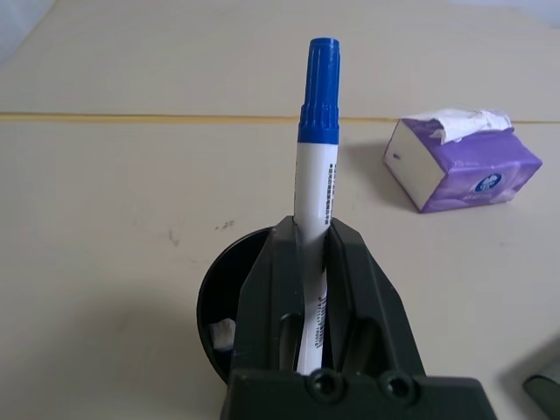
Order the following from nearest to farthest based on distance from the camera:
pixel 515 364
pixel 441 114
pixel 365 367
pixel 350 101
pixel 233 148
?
pixel 365 367
pixel 515 364
pixel 441 114
pixel 233 148
pixel 350 101

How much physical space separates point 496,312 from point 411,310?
0.242 ft

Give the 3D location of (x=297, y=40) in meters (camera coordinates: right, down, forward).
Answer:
(0.033, -0.312, 0.621)

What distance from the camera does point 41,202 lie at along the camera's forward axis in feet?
1.039

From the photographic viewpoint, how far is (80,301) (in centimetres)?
25.5

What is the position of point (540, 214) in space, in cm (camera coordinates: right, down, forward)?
(28.5, 0.2, 37.3)

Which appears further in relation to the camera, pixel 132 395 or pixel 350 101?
pixel 350 101

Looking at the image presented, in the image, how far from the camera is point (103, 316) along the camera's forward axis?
0.250m

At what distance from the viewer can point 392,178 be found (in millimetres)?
385

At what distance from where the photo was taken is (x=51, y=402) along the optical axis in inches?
8.25

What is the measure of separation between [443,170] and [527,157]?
9.7 centimetres

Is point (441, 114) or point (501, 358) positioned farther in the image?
point (441, 114)

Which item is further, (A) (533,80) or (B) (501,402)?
(A) (533,80)

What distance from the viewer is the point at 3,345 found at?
0.229 meters

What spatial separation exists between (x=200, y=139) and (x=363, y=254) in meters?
0.336

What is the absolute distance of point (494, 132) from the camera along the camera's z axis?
1.147 ft

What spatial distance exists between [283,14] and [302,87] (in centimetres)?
30.5

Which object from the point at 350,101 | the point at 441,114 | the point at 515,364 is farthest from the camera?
the point at 350,101

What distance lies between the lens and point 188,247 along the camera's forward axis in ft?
0.979

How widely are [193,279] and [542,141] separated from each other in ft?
1.660

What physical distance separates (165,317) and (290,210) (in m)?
0.150

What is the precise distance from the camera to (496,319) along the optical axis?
279mm

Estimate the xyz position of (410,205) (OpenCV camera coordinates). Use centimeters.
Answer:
(13.7, -0.8, 36.0)
